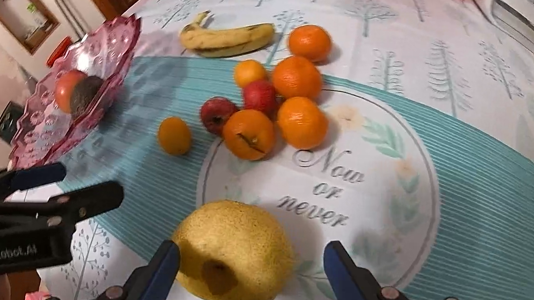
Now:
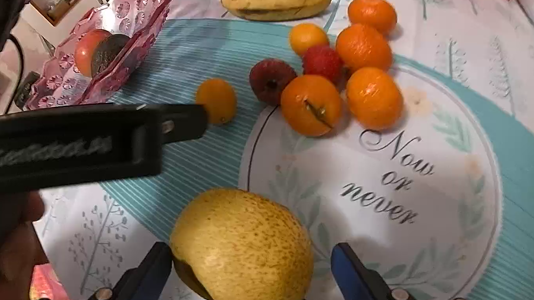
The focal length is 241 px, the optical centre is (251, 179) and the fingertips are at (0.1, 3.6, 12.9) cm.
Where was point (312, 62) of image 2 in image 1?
[249, 97]
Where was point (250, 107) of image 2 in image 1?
[203, 138]
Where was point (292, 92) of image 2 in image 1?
[230, 127]
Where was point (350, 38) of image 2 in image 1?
[283, 71]
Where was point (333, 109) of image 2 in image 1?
[264, 137]
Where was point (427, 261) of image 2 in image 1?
[362, 257]
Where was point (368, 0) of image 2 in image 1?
[305, 31]
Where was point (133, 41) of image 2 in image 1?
[106, 85]
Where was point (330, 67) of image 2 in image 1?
[263, 100]
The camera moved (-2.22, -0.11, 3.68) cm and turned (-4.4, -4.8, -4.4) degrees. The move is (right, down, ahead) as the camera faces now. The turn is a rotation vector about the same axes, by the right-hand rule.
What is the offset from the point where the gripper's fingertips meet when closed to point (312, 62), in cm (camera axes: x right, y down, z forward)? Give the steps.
Same point in image 1: (249, 97)
Lens distortion: too large to triangulate
Estimated depth: about 14.9 cm
Right of the camera: about 4.2 cm
Down from the camera: about -8.1 cm
From the fingertips = (right, down, depth) - fingertips = (4.2, -8.1, 14.9) - (0.1, 3.6, 12.9) = (4.1, -11.7, 2.0) cm
Between the fingers? no
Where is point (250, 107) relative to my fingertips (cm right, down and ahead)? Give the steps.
Same point in image 1: (203, 138)
Lens distortion: small
Without the rotation = (203, 138) rotated by (4.4, 4.8, 4.4) degrees = (227, 116)
Shift in x = 227 - 250 = -23 px
Pixels from centre = 227 - 251 = -24 px
Depth = (focal length * move right - pixels from centre * move ahead) / shift = (241 * (-2.22) - (-24) * 3.68) / (-23) = (-535.02 - (-88.32)) / (-23) = -446.7 / (-23) = 19.4 cm
Right of the camera: about -0.1 cm
Down from the camera: about -6.1 cm
From the fingertips = (right, down, depth) - fingertips = (-0.1, -6.1, 19.4) - (0.1, 3.6, 12.9) = (-0.2, -9.7, 6.5) cm
Between the fingers? no
